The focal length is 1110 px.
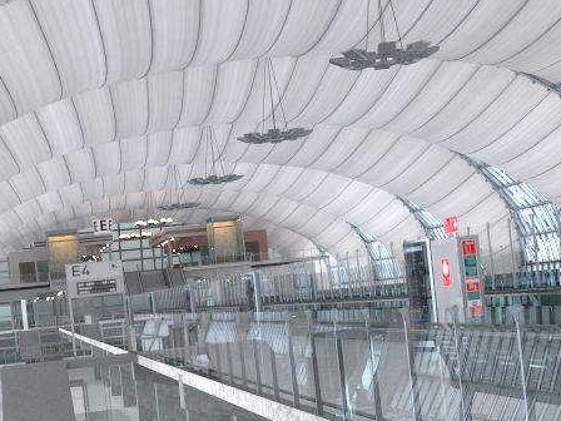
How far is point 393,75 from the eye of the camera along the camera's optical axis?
63859mm

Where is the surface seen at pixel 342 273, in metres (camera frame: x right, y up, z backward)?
(1.77, -1.82, -31.96)

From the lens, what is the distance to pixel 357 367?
378 inches

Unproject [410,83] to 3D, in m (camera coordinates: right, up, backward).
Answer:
(7.40, 7.25, -64.61)

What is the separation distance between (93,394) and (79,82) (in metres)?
13.9

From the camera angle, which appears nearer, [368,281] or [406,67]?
[368,281]

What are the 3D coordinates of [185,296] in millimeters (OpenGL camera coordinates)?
(-3722, -3376, -43429)

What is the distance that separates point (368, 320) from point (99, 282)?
22050 millimetres

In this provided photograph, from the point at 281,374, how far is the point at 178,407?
128ft

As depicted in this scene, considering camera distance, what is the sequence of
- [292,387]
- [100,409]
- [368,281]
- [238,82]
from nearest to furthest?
[292,387], [368,281], [100,409], [238,82]

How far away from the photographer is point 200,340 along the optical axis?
18079mm

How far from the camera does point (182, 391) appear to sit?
21.0 m

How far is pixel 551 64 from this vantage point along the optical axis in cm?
5228

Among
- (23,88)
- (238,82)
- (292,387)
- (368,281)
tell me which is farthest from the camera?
(238,82)

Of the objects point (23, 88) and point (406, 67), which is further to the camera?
point (406, 67)

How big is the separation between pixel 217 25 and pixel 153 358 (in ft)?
74.4

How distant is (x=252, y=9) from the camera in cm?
4472

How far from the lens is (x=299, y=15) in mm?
46033

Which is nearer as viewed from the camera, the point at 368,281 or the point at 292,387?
the point at 292,387

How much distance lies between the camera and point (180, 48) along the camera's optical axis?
46242 mm

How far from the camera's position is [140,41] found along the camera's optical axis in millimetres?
44528

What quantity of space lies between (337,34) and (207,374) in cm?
3257

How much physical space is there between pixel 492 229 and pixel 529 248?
60.6 inches
